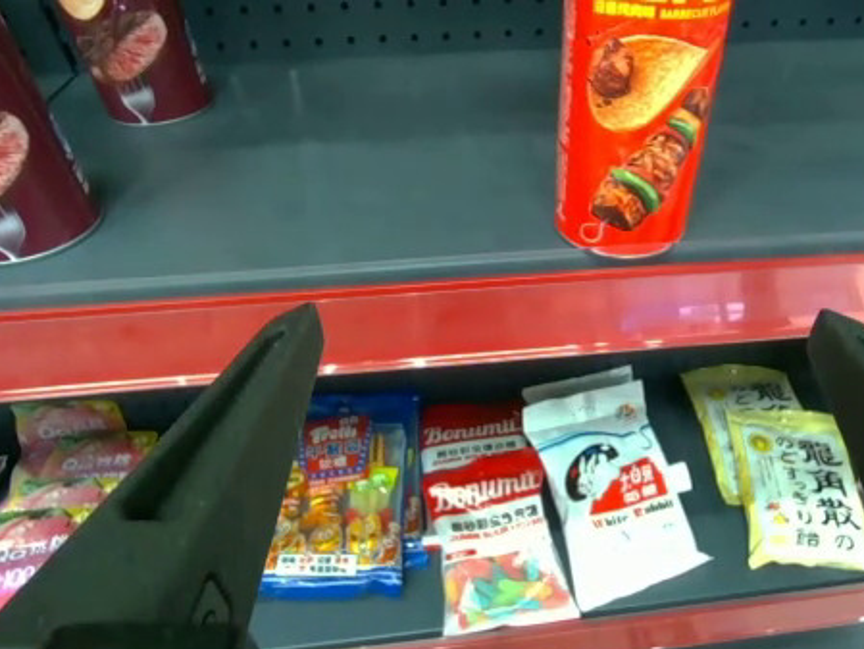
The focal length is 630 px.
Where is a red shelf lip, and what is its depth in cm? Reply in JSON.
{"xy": [110, 347], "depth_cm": 28.2}
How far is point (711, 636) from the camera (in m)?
0.62
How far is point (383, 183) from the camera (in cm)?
35.0
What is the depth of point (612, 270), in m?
0.29
